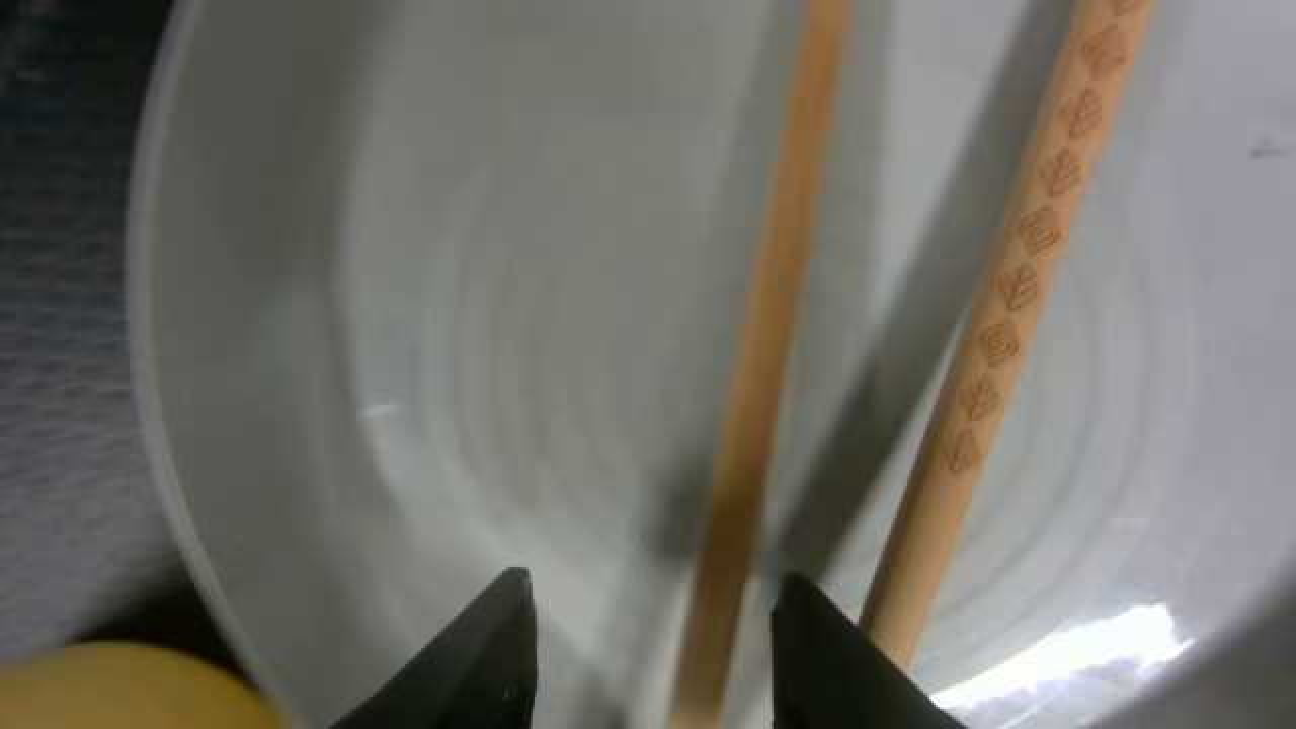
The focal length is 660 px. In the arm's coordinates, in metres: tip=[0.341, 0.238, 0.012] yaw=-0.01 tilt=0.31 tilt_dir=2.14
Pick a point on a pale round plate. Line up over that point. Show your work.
Pale round plate: at (452, 179)
Spot straight below the gripper: (660, 549)
Offset right in the picture: about -0.035 m
Offset up in the picture: about 0.061 m
Picture right, in the arm's axes = (cos(yaw), sin(yaw)) = (cos(-0.01), sin(-0.01)) = (1.000, -0.010)
Picture up, in the arm's axes = (-sin(yaw), cos(yaw)) = (0.010, 1.000)
Move = offset right * picture right + offset up * picture up = -0.035 * (1.000, -0.010) + 0.061 * (0.010, 1.000) = (-0.034, 0.061) m
New position = tip + move = (0.341, 0.238) + (-0.034, 0.061) = (0.307, 0.299) m
Distance to move = sqrt((-0.034)^2 + 0.061^2) = 0.070 m
Lined up already (within 0.02 m)? 0.070 >= 0.02, so no
